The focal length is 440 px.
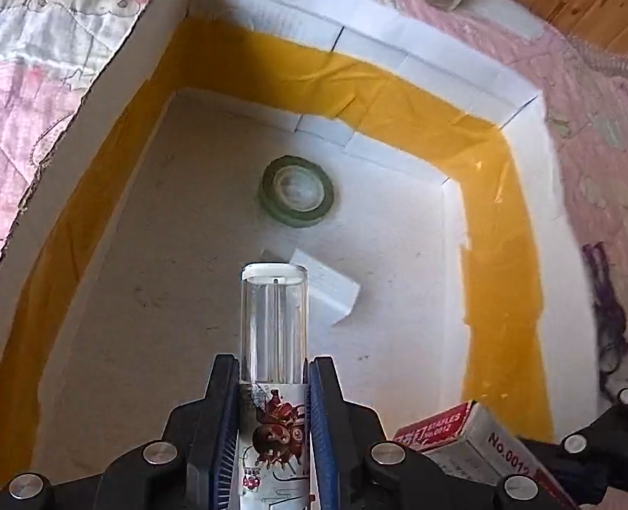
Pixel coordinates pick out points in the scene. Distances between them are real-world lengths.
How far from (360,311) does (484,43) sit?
0.414 m

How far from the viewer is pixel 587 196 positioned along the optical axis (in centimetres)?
42.8

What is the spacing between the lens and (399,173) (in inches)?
12.79

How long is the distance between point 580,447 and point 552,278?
0.116 meters

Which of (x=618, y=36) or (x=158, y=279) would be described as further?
(x=618, y=36)

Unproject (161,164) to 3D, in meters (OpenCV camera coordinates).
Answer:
(-0.094, -0.057, 0.260)

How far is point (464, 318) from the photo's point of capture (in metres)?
0.269

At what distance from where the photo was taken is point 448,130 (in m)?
0.284

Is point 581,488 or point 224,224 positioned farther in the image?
point 224,224

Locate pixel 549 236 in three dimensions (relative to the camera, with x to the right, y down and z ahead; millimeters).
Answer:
(127, -10, 214)

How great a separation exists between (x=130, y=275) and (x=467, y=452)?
19.3cm

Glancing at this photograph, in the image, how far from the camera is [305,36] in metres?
0.234

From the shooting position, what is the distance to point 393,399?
25.5cm

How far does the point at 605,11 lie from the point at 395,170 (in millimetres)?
579

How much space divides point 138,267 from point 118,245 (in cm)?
1.8

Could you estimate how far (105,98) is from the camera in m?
0.144

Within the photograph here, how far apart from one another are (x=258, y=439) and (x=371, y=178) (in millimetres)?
236

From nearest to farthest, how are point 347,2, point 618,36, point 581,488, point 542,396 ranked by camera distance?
1. point 581,488
2. point 542,396
3. point 347,2
4. point 618,36

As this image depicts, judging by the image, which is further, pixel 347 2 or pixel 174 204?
pixel 174 204

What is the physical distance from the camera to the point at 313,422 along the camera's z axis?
0.351 feet

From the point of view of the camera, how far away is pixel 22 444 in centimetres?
13.5

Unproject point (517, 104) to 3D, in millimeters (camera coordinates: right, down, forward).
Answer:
(132, -95, 249)

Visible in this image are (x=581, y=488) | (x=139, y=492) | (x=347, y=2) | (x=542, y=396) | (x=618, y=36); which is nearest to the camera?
(x=139, y=492)
